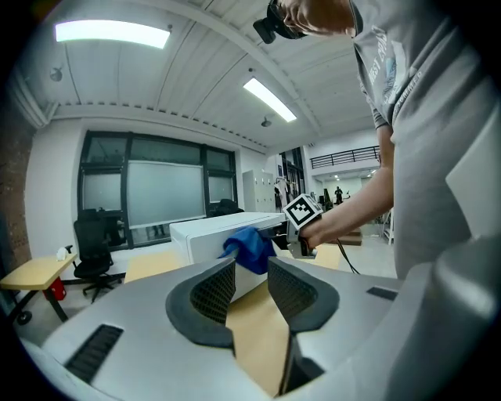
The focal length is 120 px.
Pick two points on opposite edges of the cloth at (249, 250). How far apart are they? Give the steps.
Actual size ≈ 11.1 cm
Opposite edges: (242, 266), (258, 230)
Size in the image = √((258 - 242)² + (266 - 230)²) = 39 px
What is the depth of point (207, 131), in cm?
246.0
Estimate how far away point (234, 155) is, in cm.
346.9
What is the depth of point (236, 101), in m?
1.845
